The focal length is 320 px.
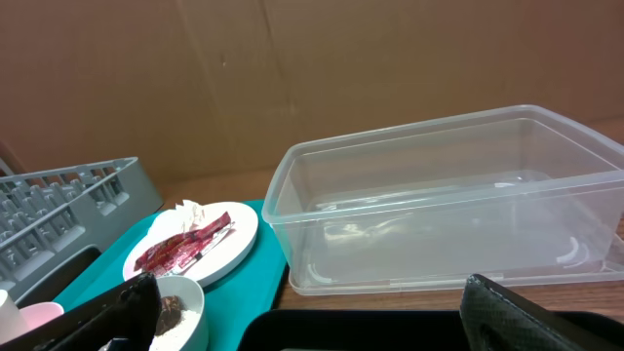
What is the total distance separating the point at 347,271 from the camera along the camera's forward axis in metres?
0.327

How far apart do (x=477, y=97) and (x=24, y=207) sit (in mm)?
880

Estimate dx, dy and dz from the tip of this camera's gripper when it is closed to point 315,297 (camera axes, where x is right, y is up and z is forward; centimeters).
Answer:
(0.7, -9.5, 23.7)

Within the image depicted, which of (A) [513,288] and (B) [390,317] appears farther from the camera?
(A) [513,288]

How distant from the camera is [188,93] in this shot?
622 mm

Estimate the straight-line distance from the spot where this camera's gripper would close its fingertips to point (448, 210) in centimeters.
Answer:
20.3

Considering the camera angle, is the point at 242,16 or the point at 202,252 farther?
the point at 242,16

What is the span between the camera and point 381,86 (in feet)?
1.835

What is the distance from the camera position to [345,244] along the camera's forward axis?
304mm

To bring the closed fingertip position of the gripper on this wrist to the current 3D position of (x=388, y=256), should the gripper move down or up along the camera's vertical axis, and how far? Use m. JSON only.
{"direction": "down", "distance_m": 0.046}

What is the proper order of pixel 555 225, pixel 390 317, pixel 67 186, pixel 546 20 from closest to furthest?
1. pixel 390 317
2. pixel 555 225
3. pixel 546 20
4. pixel 67 186

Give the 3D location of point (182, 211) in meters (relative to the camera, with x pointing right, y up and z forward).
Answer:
(-0.194, -0.056, 0.484)

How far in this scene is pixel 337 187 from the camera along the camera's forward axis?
1.528 feet

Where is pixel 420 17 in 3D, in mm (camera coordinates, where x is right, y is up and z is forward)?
(177, 250, 500)

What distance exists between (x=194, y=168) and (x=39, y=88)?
1.205 ft

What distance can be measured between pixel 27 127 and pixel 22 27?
0.766 feet

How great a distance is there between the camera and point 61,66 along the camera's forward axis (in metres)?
0.639

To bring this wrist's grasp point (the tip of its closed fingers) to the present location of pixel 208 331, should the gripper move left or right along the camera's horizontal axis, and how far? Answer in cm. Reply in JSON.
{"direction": "left", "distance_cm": 10.2}

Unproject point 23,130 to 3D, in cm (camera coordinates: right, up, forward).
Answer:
(-67.1, 10.4, 73.6)

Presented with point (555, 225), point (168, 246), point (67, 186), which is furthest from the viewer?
point (67, 186)

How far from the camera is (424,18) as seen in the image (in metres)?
0.499

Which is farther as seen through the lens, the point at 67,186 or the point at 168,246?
the point at 67,186

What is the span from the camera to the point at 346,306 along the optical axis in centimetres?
31.4

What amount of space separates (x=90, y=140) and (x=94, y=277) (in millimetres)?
405

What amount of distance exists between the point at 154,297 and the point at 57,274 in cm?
45.5

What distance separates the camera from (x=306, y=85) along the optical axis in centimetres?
57.9

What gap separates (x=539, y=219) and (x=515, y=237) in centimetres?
2.5
